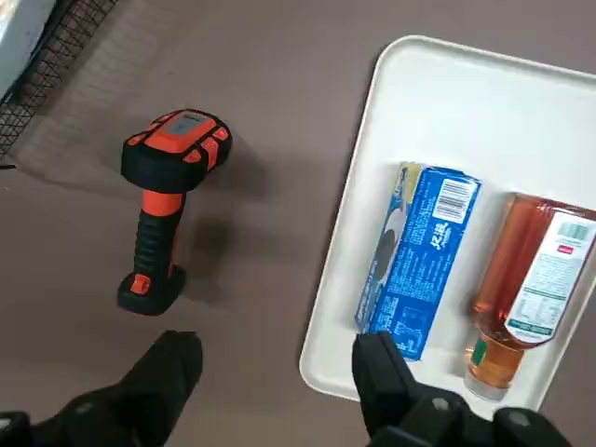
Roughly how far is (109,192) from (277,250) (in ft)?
0.632

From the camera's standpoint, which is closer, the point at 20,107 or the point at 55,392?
the point at 20,107

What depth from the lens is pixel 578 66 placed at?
32.3 cm

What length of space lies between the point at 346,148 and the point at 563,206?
7.90 inches

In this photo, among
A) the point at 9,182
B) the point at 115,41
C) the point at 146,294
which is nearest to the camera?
the point at 146,294

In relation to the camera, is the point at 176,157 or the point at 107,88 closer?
the point at 176,157

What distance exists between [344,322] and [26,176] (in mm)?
383

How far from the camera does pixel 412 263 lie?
0.318 meters

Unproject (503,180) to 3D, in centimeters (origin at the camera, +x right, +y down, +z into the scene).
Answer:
(19.8, -4.6, 35.0)

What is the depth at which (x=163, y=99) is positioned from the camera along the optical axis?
0.360 m

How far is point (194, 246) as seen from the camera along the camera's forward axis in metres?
0.392

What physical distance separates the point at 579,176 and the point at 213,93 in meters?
0.364

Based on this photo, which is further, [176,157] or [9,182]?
[9,182]

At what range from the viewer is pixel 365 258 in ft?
1.241

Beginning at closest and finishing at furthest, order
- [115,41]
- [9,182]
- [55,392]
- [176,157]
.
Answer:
[176,157], [115,41], [9,182], [55,392]

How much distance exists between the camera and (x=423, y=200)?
30.5 centimetres

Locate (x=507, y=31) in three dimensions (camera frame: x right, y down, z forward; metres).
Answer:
(0.186, -0.177, 0.322)

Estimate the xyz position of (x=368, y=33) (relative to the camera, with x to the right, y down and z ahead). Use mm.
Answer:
(62, -179, 332)

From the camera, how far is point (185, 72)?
35.3 cm

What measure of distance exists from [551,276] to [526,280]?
21 mm

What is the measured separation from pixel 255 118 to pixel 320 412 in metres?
0.339

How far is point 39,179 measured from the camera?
390 mm

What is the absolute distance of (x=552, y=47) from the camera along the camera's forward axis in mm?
322
